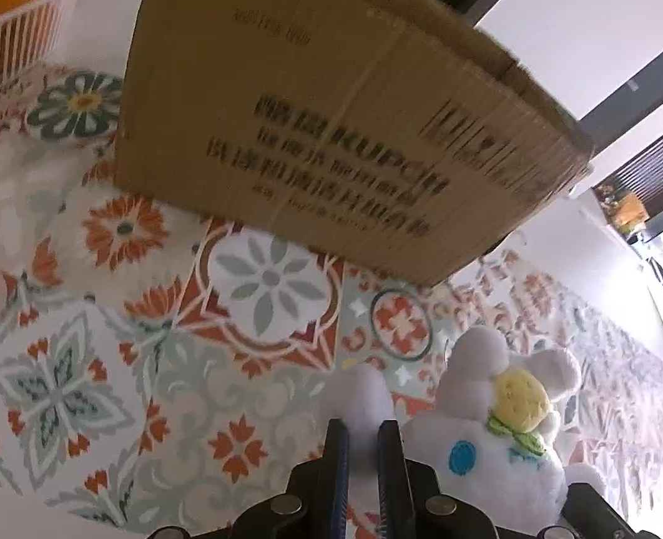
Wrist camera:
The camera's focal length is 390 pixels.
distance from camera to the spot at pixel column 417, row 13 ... 0.237 m.
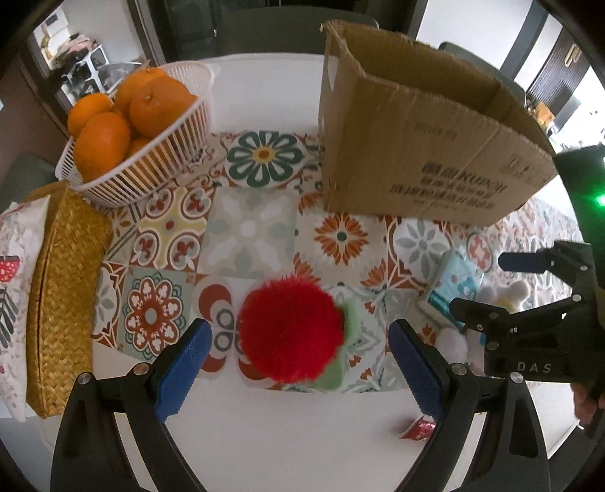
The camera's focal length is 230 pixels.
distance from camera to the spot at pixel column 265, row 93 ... 0.308 m.
